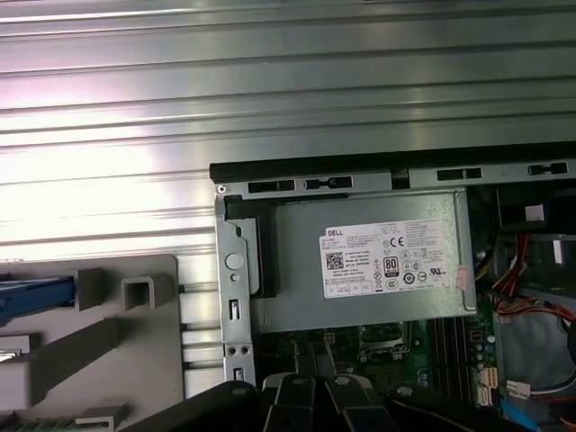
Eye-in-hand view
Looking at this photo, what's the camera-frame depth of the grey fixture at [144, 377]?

approx. 35.8 centimeters

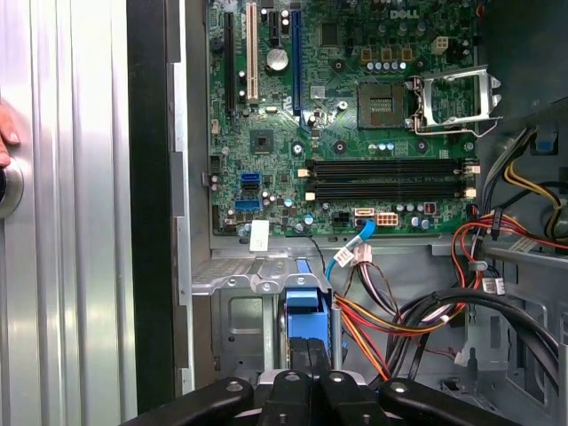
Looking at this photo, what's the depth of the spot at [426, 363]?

approx. 34.0 centimeters

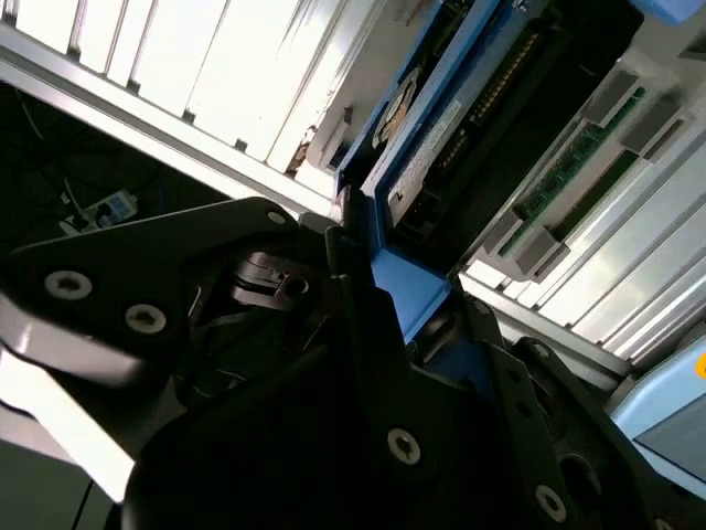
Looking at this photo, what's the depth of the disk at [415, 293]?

approx. 12.8 centimeters

